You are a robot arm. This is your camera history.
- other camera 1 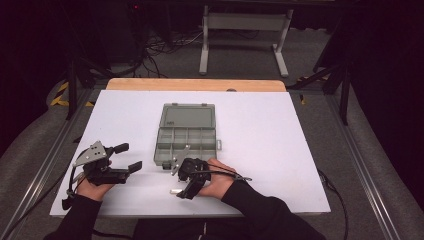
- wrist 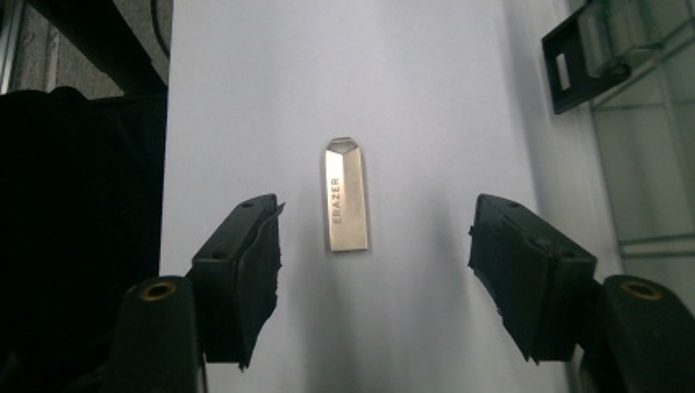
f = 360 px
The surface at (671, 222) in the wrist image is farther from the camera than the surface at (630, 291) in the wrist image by 3.4 cm.
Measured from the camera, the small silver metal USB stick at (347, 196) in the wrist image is 11.8 cm away.
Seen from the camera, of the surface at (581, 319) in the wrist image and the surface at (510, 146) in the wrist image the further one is the surface at (510, 146) in the wrist image.
